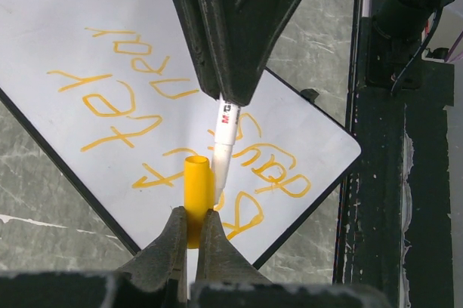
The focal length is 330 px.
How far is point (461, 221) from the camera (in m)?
0.38
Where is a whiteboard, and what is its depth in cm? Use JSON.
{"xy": [81, 58], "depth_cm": 32.2}
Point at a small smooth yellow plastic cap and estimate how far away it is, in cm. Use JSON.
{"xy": [197, 173], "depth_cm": 13.6}
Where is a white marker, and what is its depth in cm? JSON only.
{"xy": [229, 109], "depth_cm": 14.1}
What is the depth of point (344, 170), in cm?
34.1
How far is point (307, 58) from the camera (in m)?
0.46
